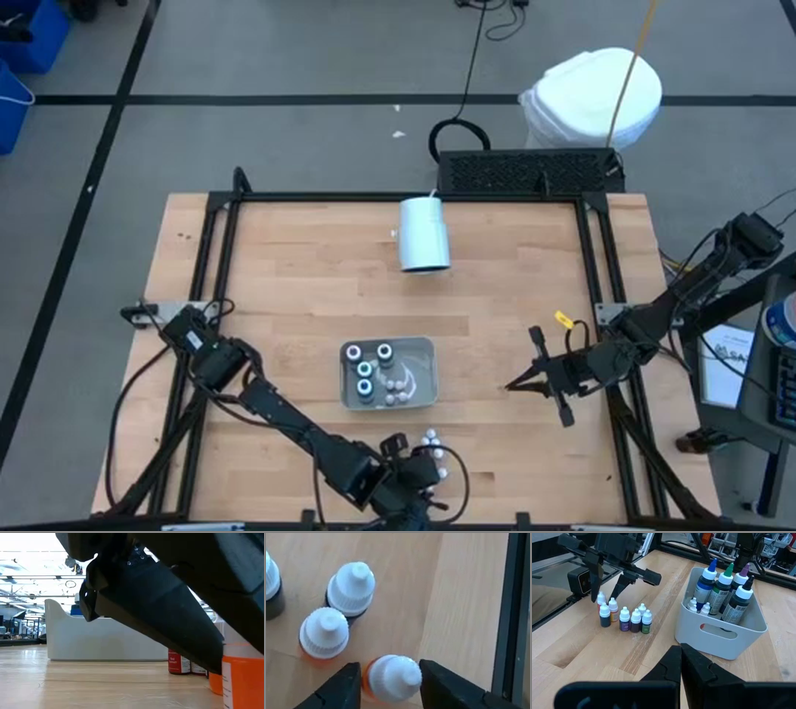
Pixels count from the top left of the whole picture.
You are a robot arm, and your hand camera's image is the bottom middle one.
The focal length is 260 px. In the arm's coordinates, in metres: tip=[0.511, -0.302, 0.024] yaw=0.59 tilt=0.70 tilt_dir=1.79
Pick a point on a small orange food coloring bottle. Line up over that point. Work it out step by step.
Small orange food coloring bottle: pixel (391, 678)
Where the gripper would land: (388, 667)
Gap right in the image ≈ -0.007 m
Gap up in the image ≈ -0.006 m
Image right, in the arm's axes = (cos(yaw), sin(yaw)) = (cos(0.59), sin(0.59)) = (0.831, 0.556)
Image up, in the arm's axes = (-sin(yaw), cos(yaw)) = (-0.556, 0.831)
Move = gap right × image right + gap up × image up = -0.007 × (0.831, 0.556) + (-0.006) × (-0.556, 0.831) = (-0.002, -0.009) m
Target = tip + move = (0.511, -0.302) + (-0.002, -0.009) = (0.509, -0.311) m
Length of the move = √((-0.002)² + (-0.009)²) = 0.009 m
Lined up already (within 0.02 m)? 0.009 < 0.02, so yes
